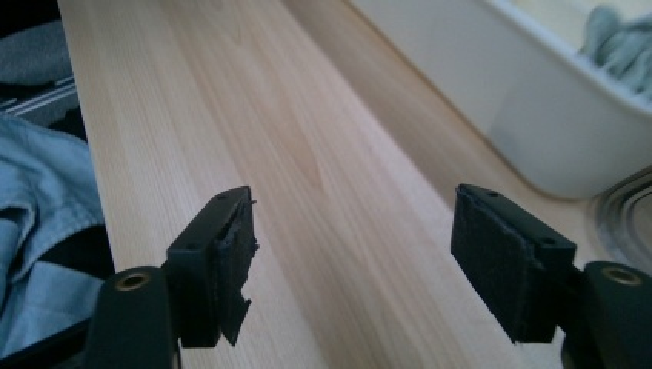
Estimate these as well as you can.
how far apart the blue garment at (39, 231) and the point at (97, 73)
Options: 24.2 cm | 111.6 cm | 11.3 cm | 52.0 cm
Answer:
11.3 cm
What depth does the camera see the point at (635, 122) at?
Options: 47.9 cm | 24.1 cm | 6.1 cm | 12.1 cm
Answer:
12.1 cm
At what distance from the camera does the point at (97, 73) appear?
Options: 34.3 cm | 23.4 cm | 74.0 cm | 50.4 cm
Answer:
23.4 cm
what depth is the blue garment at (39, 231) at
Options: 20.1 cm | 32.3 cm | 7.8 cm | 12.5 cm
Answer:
20.1 cm
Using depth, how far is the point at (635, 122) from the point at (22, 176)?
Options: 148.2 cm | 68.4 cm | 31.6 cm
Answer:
31.6 cm
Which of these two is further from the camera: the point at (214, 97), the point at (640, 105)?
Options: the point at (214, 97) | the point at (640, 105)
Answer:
the point at (214, 97)
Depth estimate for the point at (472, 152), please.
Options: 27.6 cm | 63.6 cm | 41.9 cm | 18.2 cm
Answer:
18.2 cm
